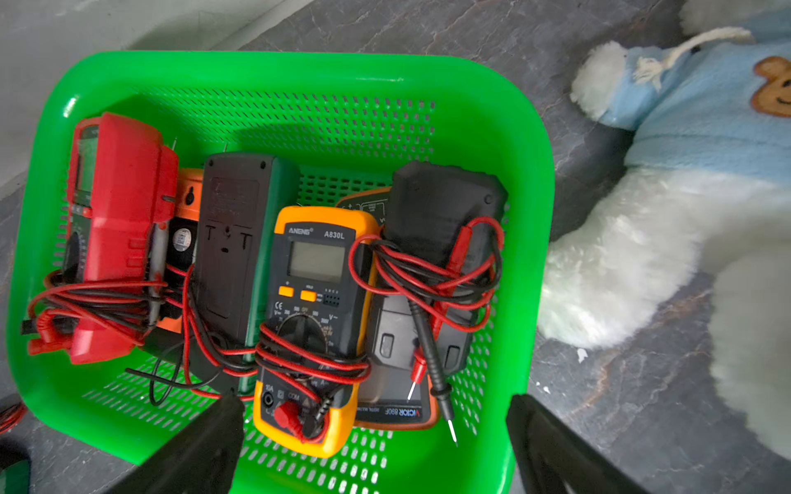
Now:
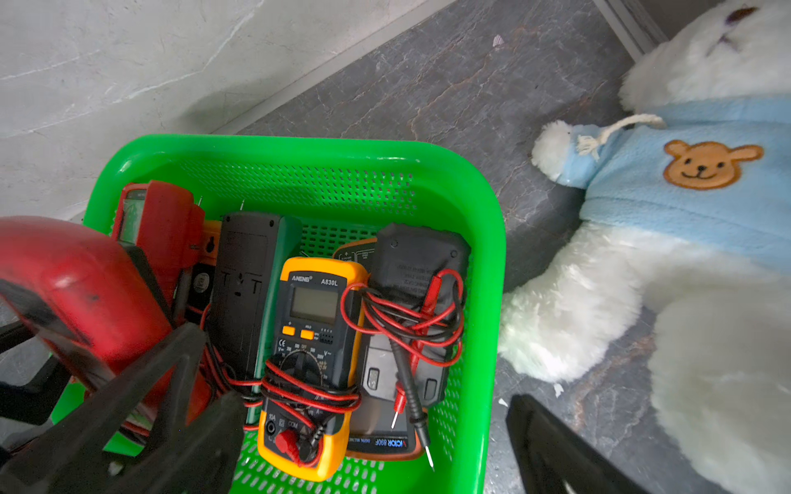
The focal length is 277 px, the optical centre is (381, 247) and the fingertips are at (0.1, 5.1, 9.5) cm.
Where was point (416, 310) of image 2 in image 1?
[441, 267]
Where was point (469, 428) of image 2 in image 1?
[498, 401]
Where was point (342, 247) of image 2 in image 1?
[345, 198]
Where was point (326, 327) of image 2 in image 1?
[331, 287]
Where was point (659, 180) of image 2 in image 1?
[744, 110]
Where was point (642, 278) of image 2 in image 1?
[706, 231]
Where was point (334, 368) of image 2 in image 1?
[341, 334]
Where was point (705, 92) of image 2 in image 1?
out of view
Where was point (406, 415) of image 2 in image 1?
[424, 385]
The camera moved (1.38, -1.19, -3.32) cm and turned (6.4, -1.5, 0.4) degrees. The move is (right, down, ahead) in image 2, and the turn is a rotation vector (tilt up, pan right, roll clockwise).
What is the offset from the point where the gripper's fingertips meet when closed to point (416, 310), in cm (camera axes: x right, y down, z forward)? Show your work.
Match in image 1: (441, 267)
Lens distortion: small
Without the rotation = (441, 267) rotated by (-6.4, 1.5, -0.4) degrees = (450, 298)
Parallax in x = 450 - 416 = 34 px
Pixels from centre = 450 - 381 = 69 px
Depth = (focal length · move right - pixels from centre · move ahead) / parallax = (277 · 1.38 - 69 · (-3.32)) / 34 = (382.26 - (-229.08)) / 34 = 611.34 / 34 = 18.0 cm
Right of the camera ≈ 2.3 cm
Down from the camera ≈ 3.8 cm
Offset = (right, down, depth) - fingertips = (2.3, 3.8, 18.0) - (0.1, 5.1, 9.5) = (2.2, -1.3, 8.5) cm
Would the fingertips close on that exact spot? no
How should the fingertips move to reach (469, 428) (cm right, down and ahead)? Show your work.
Match in image 1: (498, 401)
Lens distortion: small
Without the rotation = (498, 401) rotated by (-6.4, 1.5, -0.4) degrees = (517, 446)
Parallax in x = 517 - 469 = 48 px
Pixels from centre = 517 - 381 = 136 px
Depth = (focal length · move right - pixels from centre · move ahead) / parallax = (277 · 1.38 - 136 · (-3.32)) / 48 = (382.26 - (-451.52)) / 48 = 833.78 / 48 = 17.4 cm
Right of the camera ≈ 5.5 cm
Down from the camera ≈ 10.6 cm
Offset = (right, down, depth) - fingertips = (5.5, 10.6, 17.4) - (0.1, 5.1, 9.5) = (5.4, 5.5, 7.9) cm
Would the fingertips close on that exact spot? no
